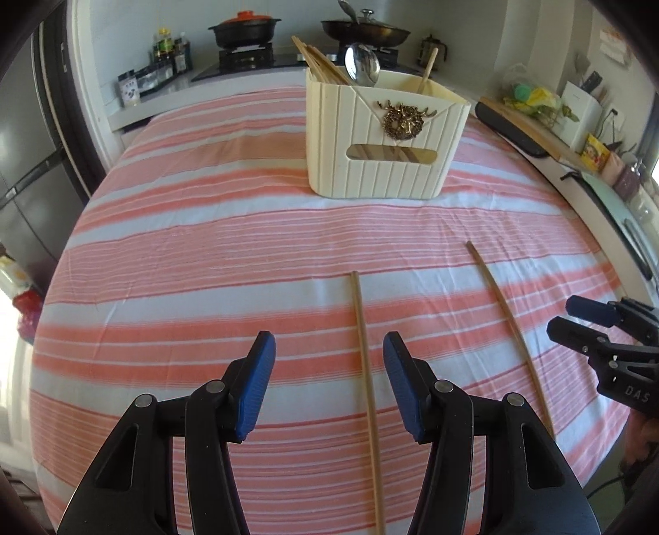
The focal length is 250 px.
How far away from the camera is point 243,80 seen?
466mm

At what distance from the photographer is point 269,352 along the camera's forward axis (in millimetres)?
108

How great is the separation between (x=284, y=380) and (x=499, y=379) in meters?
0.164

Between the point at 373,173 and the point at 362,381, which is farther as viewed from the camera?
the point at 373,173

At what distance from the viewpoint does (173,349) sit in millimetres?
157

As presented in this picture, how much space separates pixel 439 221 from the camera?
249mm

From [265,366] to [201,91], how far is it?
669mm

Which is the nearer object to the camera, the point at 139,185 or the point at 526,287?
the point at 526,287

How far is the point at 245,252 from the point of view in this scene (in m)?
0.212

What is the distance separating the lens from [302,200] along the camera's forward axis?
254 millimetres

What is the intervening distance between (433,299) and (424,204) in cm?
12.3

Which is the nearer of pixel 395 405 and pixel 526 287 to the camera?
pixel 395 405

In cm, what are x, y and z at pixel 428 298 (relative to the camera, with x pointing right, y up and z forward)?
(8.2, -2.2, 19.4)

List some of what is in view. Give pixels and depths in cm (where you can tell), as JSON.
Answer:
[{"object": "cream utensil holder", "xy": [387, 164], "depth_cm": 22.9}, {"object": "pink-striped tablecloth", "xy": [205, 255], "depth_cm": 20.7}, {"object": "lidded pan", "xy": [365, 29]}, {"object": "red-lidded pot", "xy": [244, 29]}, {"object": "wooden handle", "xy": [428, 69]}, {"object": "metal spoon", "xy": [361, 66], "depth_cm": 22.1}]

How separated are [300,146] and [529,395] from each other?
1.277 feet

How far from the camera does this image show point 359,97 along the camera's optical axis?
0.558 feet

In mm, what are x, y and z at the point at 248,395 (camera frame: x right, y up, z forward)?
(-26, -41, 75)

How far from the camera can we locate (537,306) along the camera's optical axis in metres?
0.194
